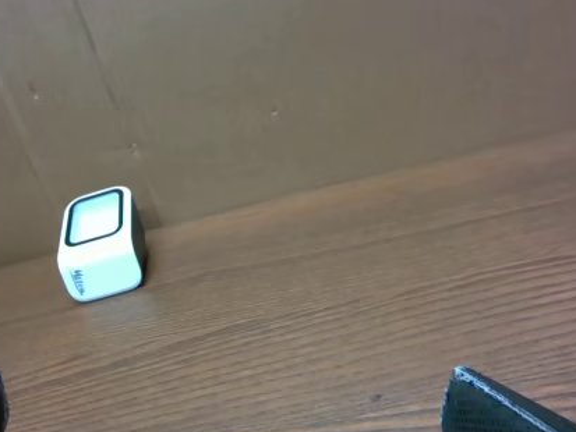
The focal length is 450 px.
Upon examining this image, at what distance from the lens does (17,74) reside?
53.4cm

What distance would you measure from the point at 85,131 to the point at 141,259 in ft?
0.661

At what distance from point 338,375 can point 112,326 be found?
242 millimetres

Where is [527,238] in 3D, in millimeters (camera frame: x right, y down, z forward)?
(210, 21, 434)

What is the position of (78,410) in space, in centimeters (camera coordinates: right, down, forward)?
(-17.0, 15.9, 34.4)

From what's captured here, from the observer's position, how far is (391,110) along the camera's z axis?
1.960 ft

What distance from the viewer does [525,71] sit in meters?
0.592

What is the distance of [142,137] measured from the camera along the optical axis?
0.583m

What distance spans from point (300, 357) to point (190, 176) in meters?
0.337

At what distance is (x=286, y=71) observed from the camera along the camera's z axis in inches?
22.23

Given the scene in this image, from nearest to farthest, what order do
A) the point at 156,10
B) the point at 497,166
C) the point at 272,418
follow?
the point at 272,418, the point at 156,10, the point at 497,166

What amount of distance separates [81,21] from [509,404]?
23.02 inches

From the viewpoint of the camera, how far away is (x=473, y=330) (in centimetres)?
34.7

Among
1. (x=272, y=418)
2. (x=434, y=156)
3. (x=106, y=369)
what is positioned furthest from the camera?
(x=434, y=156)

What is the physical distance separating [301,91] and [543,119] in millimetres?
306

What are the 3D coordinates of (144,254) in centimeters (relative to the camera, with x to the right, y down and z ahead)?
(-18.9, 5.0, 57.4)

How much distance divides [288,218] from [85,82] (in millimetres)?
309

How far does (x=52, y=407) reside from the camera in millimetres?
353

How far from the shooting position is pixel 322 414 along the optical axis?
304mm

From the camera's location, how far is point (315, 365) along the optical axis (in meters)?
0.343

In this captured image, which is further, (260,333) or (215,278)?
(215,278)

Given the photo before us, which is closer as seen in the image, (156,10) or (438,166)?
(156,10)

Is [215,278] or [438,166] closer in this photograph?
[215,278]
